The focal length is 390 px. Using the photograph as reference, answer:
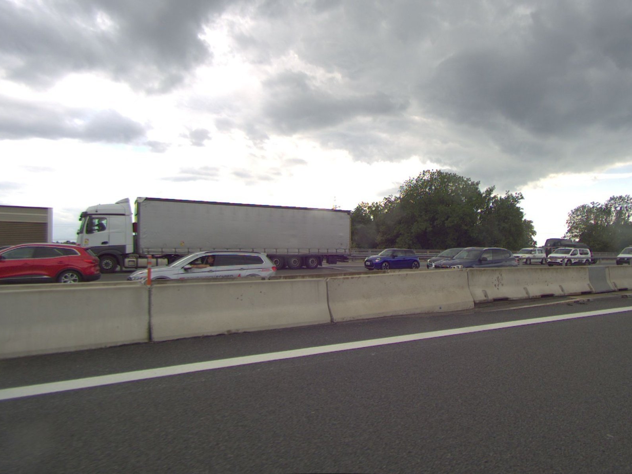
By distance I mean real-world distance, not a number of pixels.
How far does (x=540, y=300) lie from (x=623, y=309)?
1.73m

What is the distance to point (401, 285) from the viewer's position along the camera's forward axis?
27.6 feet

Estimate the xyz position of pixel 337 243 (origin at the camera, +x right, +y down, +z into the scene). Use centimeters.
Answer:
(157, 41, 2717)

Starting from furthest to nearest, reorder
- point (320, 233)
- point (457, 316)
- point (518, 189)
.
point (518, 189)
point (320, 233)
point (457, 316)

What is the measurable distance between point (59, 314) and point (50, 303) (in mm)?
175

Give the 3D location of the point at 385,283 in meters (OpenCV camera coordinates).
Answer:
(1.49, 0.94, 8.22)

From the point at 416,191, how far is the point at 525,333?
7468 centimetres

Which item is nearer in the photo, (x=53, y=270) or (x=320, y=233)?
(x=53, y=270)

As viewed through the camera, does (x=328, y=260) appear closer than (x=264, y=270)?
No

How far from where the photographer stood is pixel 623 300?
10220mm

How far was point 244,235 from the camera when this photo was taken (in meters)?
24.2

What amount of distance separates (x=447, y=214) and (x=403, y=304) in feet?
232

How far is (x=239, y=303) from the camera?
6.62 m

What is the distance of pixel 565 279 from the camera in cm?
1142

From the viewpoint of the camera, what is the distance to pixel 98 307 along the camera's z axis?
222 inches

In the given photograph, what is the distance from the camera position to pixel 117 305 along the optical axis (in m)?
5.76

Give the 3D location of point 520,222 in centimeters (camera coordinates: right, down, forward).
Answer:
(3786, -264, 7056)

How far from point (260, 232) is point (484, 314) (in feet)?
59.7

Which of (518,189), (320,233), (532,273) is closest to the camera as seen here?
(532,273)

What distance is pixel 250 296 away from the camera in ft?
22.1

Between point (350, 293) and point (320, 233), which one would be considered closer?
point (350, 293)

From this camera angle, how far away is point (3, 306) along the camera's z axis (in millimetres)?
5156

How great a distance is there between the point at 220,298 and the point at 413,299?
13.7 ft
